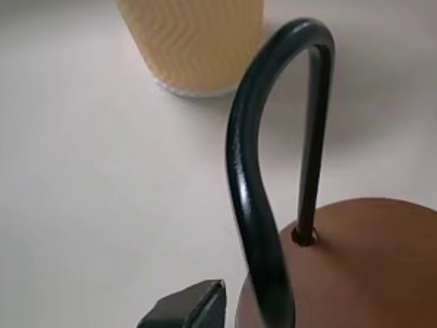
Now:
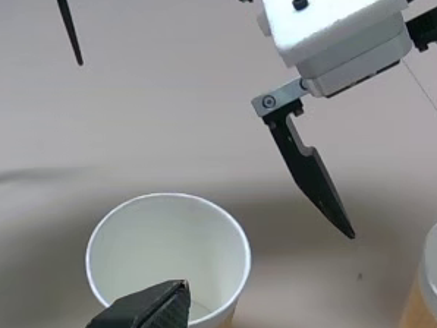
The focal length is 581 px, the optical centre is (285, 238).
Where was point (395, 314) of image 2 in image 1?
out of view
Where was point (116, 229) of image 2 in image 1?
out of view
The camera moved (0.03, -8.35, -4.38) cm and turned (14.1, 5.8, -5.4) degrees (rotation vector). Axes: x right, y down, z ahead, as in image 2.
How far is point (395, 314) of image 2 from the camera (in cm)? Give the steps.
Same point in image 1: out of view, so can't triangulate
Depth ~ 35.5 cm
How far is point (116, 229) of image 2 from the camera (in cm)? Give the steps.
Same point in image 1: out of view, so can't triangulate
Depth ~ 27.2 cm
